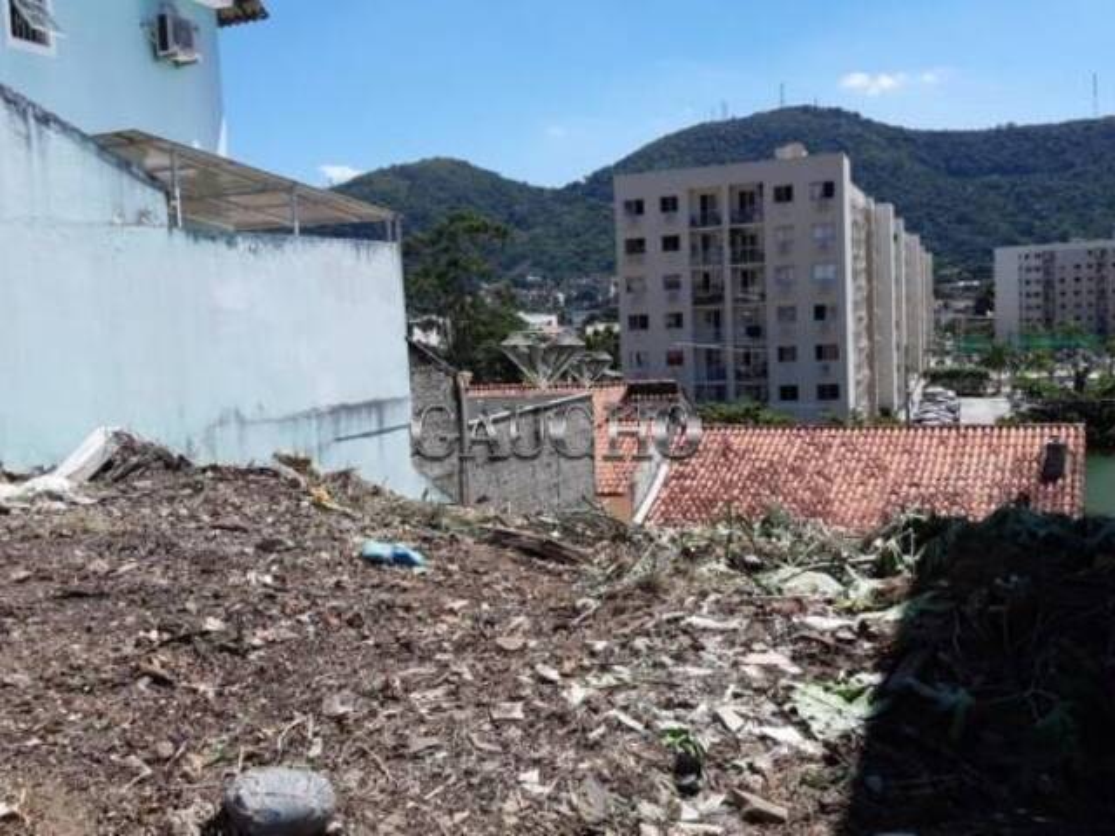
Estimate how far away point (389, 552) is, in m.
6.461
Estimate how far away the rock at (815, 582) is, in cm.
630.1
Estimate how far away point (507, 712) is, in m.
4.566
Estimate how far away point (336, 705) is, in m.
4.539
